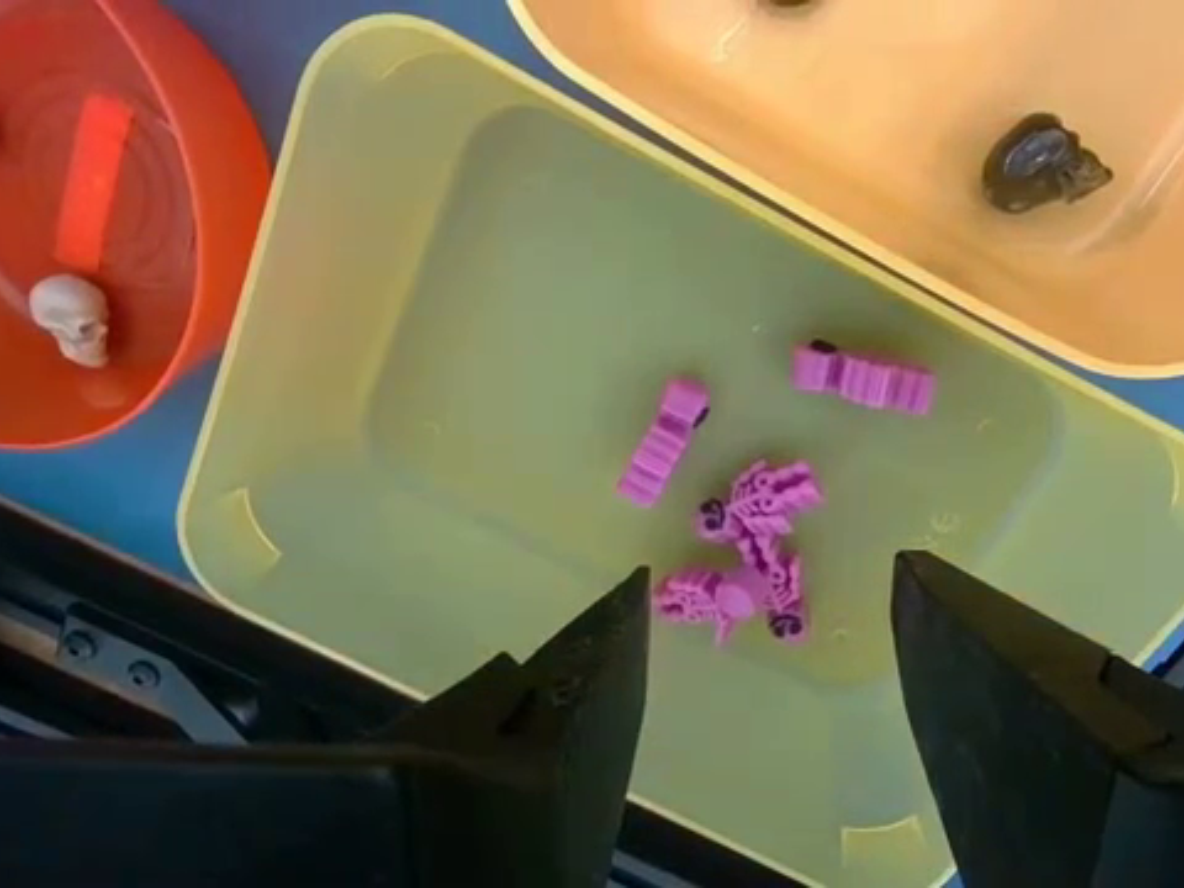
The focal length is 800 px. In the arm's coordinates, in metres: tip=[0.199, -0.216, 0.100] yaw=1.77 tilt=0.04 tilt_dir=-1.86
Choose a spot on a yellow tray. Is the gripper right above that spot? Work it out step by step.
Yellow tray: at (509, 267)
Spot straight below the gripper: (733, 391)
Offset right in the image ~ -0.058 m
Offset up in the image ~ 0.032 m
Image right, in the arm's axes = (cos(yaw), sin(yaw)) = (cos(1.77), sin(1.77)) = (-0.198, 0.980)
Image up, in the arm's axes = (-sin(yaw), cos(yaw)) = (-0.980, -0.198)
Move = offset right * image right + offset up * image up = -0.058 * (-0.198, 0.980) + 0.032 * (-0.980, -0.198) = (-0.020, -0.063) m
Goal = tip + move = (0.199, -0.216) + (-0.020, -0.063) = (0.179, -0.279) m
Distance to move = sqrt((-0.020)**2 + (-0.063)**2) = 0.066 m
Lined up (within 0.02 m)? 0.066 >= 0.02, so no
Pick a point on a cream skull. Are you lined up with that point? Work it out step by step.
Cream skull: at (65, 297)
Spot straight below the gripper: (733, 391)
Offset right in the image ~ -0.175 m
Offset up in the image ~ 0.026 m
Image right, in the arm's axes = (cos(yaw), sin(yaw)) = (cos(1.77), sin(1.77)) = (-0.198, 0.980)
Image up, in the arm's axes = (-sin(yaw), cos(yaw)) = (-0.980, -0.198)
Move = offset right * image right + offset up * image up = -0.175 * (-0.198, 0.980) + 0.026 * (-0.980, -0.198) = (0.009, -0.177) m
Goal = tip + move = (0.199, -0.216) + (0.009, -0.177) = (0.208, -0.393) m
Distance to move = sqrt(0.009**2 + (-0.177)**2) = 0.177 m
Lined up (within 0.02 m)? 0.177 >= 0.02, so no
